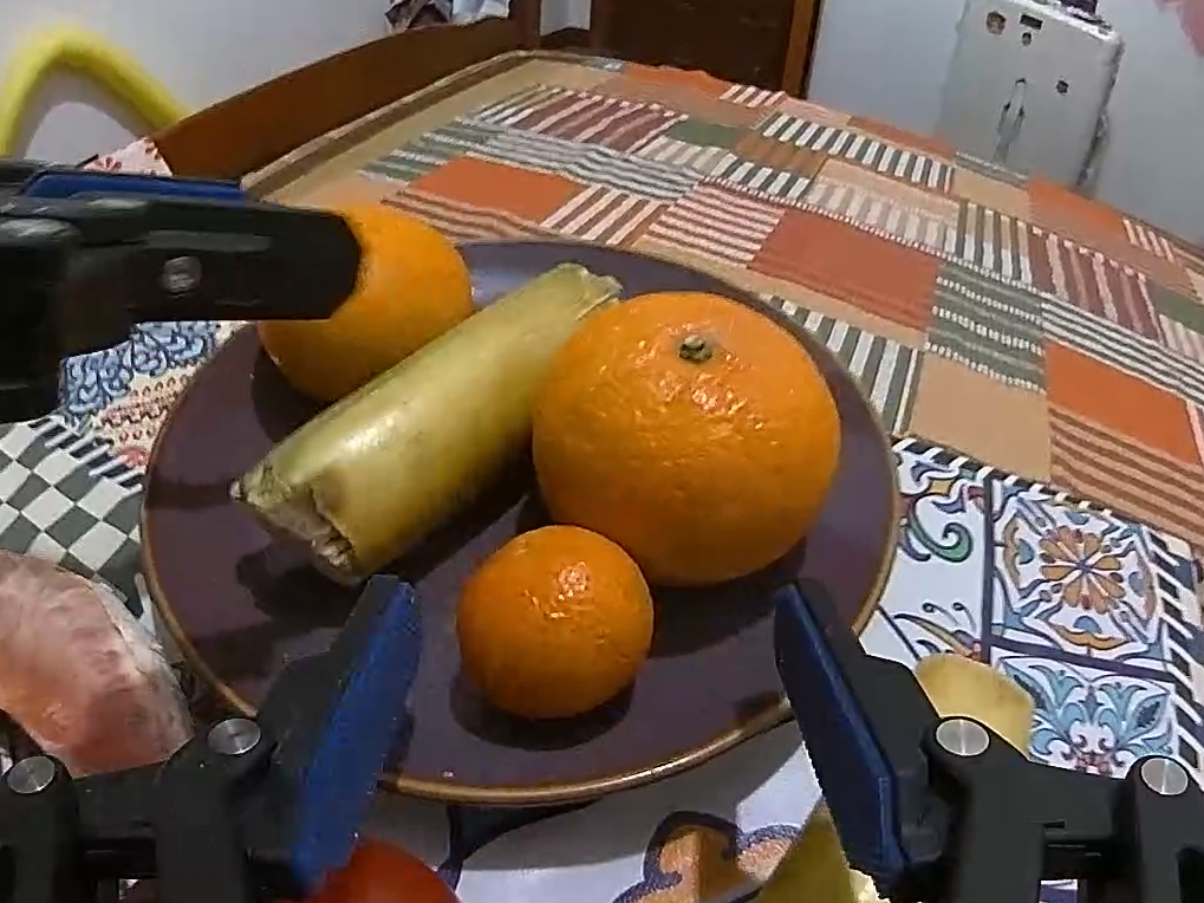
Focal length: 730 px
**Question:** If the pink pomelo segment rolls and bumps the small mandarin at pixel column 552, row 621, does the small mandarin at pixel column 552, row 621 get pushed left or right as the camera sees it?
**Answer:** right

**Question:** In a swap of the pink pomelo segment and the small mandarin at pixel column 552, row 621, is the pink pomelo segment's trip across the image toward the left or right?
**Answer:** right

